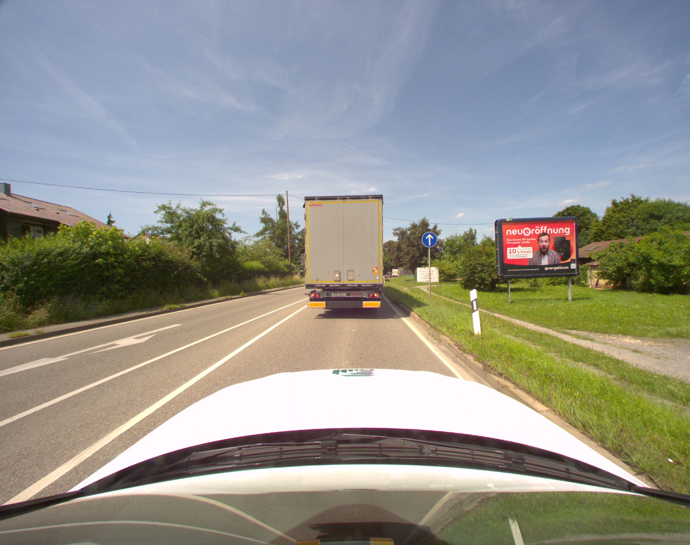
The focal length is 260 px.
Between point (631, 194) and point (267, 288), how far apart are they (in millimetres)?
52579

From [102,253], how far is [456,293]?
18.6 metres

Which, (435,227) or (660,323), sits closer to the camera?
(660,323)

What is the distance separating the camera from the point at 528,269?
12.4 m

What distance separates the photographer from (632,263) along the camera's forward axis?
16.2m

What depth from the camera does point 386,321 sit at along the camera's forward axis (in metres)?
8.10

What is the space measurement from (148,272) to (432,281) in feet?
87.7

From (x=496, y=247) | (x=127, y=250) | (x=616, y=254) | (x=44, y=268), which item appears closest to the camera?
(x=44, y=268)

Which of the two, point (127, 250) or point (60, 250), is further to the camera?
point (127, 250)

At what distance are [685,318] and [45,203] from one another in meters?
49.4

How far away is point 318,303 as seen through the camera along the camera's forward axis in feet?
28.1

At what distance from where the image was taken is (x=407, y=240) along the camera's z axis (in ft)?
117

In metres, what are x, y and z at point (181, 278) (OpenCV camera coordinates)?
(-8.84, 0.39, 13.55)

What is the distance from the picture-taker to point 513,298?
45.7ft

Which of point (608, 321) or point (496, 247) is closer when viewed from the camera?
point (608, 321)

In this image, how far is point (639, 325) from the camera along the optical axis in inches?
307

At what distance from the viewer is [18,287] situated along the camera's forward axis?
24.4 feet

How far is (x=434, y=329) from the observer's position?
20.2ft

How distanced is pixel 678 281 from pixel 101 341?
23422mm

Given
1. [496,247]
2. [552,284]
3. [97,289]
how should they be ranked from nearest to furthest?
[97,289] < [496,247] < [552,284]

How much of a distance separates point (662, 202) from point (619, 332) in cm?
4446

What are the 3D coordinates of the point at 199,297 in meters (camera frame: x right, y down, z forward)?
(-8.29, 1.44, 14.26)

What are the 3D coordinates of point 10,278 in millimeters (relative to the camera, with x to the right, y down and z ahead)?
(-9699, 214, 7385)
